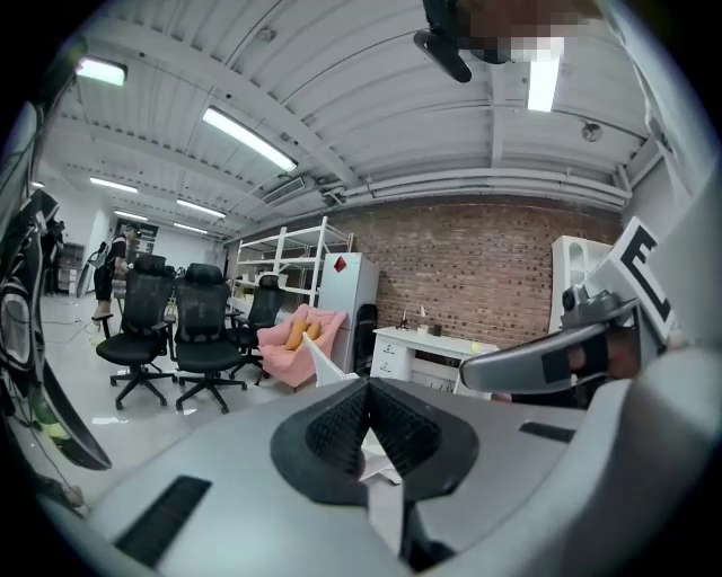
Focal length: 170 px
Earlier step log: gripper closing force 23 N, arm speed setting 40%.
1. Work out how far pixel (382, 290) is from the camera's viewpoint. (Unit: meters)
2.30 metres
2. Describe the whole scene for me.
A wide fisheye view from a gripper shows a large room with a white ribbed ceiling, strip lights and a brick wall at the back. Black office chairs stand on the left, next to a pink armchair with orange cushions, white shelving and a pale fridge-like cabinet with a red diamond on it. A white desk stands against the brick wall, and a couple of people are in the far left background.
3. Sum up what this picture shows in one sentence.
A fisheye gripper-camera view of an open office or lab space with black office chairs, a pink armchair, white furniture and a brick wall.
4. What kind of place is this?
An indoor office or lab space
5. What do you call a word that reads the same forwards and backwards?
A palindrome
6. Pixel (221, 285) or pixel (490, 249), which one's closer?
pixel (221, 285)
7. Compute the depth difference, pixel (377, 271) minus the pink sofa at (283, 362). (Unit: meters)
0.94 metres
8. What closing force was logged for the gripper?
23 N
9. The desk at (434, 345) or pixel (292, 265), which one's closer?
the desk at (434, 345)
